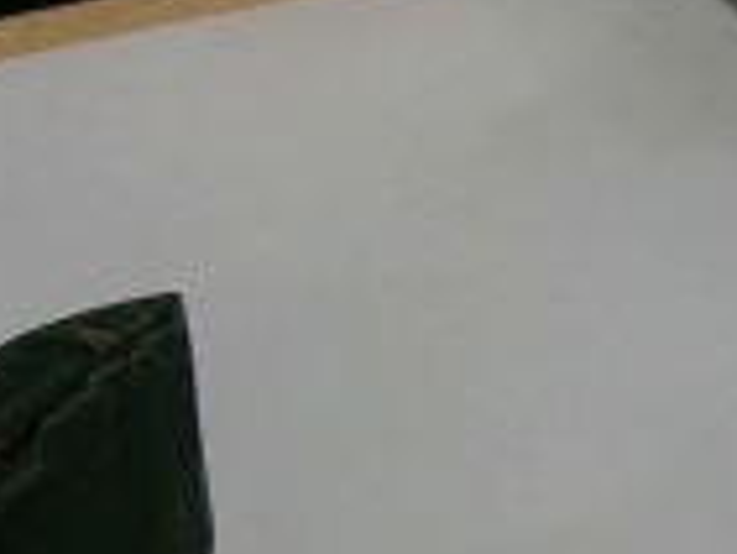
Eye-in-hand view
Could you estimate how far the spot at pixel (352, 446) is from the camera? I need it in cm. 24.2
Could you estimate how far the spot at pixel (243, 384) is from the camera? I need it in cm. 26.7
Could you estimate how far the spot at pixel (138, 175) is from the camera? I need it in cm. 35.3
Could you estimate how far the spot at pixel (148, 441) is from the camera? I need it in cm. 8.4
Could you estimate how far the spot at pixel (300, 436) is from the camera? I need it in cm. 24.8
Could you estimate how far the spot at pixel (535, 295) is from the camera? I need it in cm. 26.8
